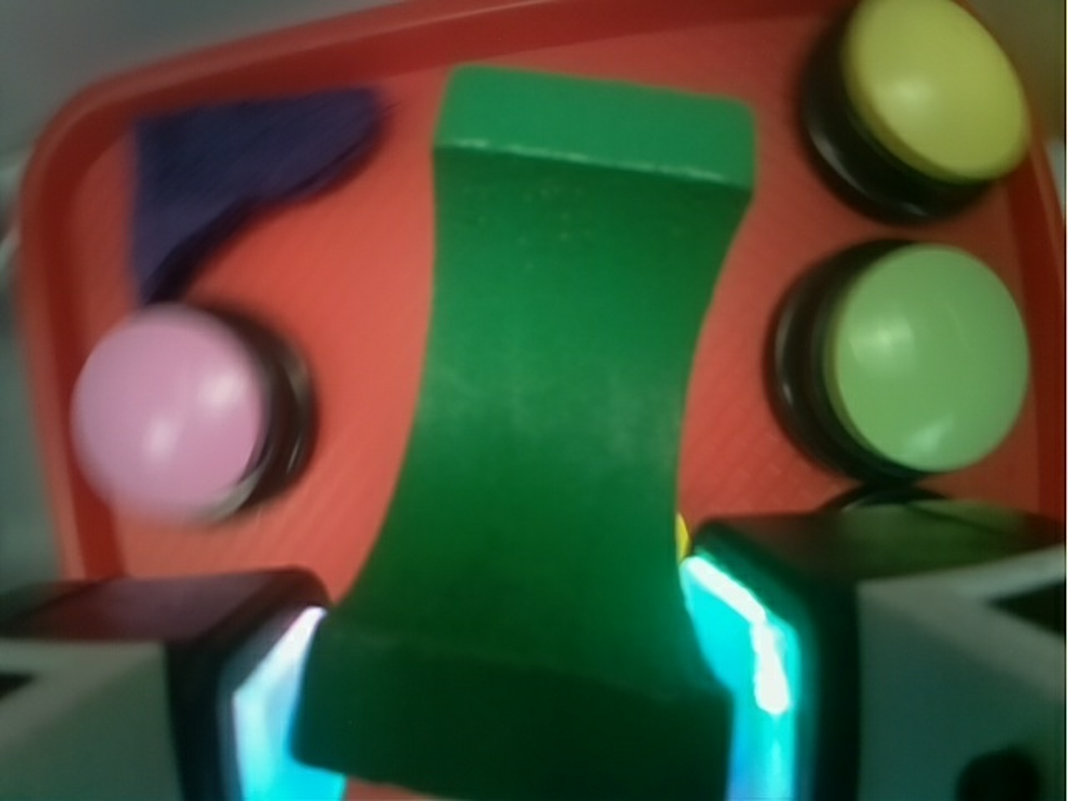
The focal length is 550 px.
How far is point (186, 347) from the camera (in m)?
0.18
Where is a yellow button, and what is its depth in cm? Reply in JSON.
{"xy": [930, 89], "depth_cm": 16.2}
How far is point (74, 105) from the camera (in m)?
0.20
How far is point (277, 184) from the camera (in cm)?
19.8
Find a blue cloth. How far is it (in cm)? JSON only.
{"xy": [234, 157], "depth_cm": 20.0}
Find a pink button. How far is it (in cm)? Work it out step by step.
Position in the image: (169, 416)
Edge pixels: (70, 414), (311, 414)
Size in the image = 311 − 70 = 241 px
Physical size ≈ 8.4 cm
Distance = focal length × physical size / size in the image = 550 × 8.4 / 241 = 19.2 cm
